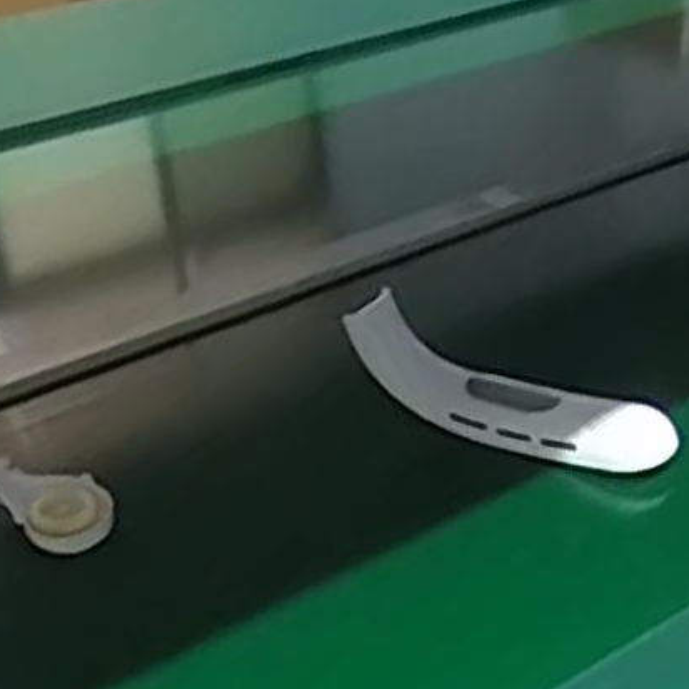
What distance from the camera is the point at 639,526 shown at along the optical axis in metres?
0.67

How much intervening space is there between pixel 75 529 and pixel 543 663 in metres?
0.26

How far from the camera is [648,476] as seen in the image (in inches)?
26.22

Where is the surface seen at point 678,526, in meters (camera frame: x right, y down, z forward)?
(0.181, 0.099, 0.664)

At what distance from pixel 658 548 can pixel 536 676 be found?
0.10m

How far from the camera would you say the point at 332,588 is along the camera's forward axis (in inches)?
26.04

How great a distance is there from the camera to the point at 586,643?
0.66 meters

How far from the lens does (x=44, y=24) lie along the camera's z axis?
245.3cm

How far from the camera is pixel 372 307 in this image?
2.412ft

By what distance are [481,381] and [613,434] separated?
8.9cm

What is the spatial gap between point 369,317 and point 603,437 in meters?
0.15

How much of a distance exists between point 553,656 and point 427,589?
7.7 centimetres

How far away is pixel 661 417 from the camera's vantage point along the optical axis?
2.201 feet

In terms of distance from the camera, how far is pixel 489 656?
0.67 metres

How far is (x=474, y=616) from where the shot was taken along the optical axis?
66.9cm

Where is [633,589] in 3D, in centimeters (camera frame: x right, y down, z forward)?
(15.6, 13.3, 66.5)

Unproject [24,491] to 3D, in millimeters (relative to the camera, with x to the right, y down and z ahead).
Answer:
(-169, 78, 682)

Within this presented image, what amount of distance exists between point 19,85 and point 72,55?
0.486ft
